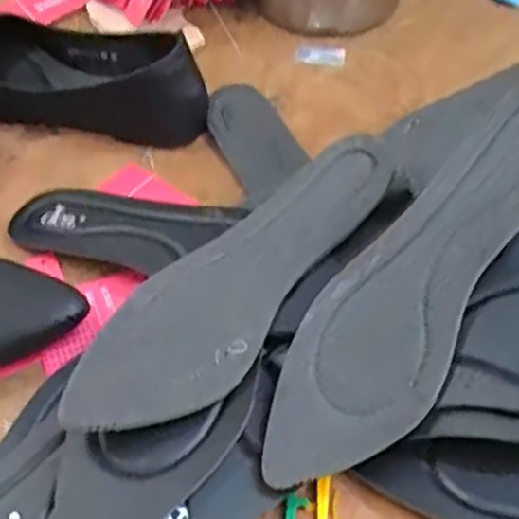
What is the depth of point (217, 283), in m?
0.391
